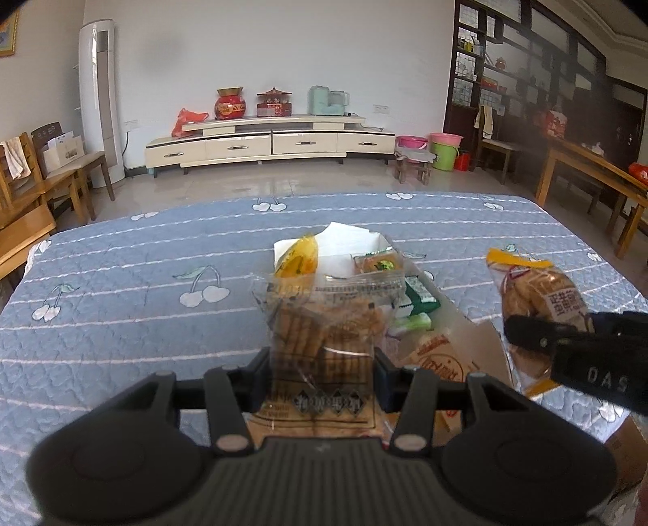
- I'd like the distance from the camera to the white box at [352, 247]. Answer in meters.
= 0.43
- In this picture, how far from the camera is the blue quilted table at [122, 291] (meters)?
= 0.35
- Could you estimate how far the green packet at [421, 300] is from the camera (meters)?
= 0.31
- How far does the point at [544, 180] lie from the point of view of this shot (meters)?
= 1.76
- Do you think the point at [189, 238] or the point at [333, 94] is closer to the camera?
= point at [189, 238]
